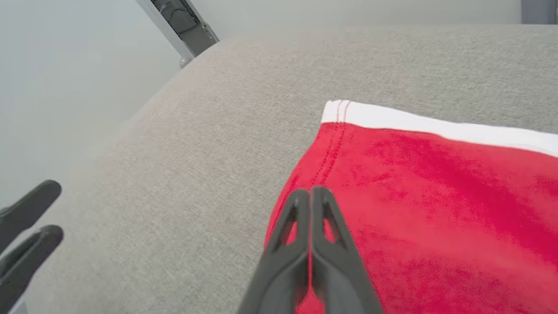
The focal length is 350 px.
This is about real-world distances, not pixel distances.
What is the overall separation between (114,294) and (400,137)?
283mm

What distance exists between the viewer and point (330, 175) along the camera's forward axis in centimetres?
19.5

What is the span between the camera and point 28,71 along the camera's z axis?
2.758ft

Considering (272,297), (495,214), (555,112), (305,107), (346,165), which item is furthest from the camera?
(305,107)

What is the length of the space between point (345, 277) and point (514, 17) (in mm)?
695

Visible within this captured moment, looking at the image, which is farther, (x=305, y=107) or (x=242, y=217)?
(x=305, y=107)

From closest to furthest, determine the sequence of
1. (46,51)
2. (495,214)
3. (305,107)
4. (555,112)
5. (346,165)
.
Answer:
1. (495,214)
2. (346,165)
3. (555,112)
4. (305,107)
5. (46,51)

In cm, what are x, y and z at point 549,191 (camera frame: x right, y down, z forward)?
(11.3, 1.4, 14.0)

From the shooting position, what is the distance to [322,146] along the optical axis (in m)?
0.211

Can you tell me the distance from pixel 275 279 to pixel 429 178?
12.2 cm

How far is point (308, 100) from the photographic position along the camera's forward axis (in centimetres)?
35.4

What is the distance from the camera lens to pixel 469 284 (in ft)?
0.415

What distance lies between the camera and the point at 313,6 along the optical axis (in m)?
0.881

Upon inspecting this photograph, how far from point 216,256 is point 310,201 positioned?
198mm

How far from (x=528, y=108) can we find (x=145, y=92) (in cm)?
97.4

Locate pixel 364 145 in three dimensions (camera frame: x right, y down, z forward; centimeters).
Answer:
(4.8, -0.6, 19.6)

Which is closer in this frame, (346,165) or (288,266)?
(288,266)

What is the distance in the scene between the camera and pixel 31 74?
0.845 m

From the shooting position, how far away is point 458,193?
0.520 ft

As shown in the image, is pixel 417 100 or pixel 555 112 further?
pixel 417 100

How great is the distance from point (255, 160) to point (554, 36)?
26.9 cm

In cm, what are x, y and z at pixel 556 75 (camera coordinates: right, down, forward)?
(19.6, -5.8, 23.9)

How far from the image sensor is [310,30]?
0.492 m
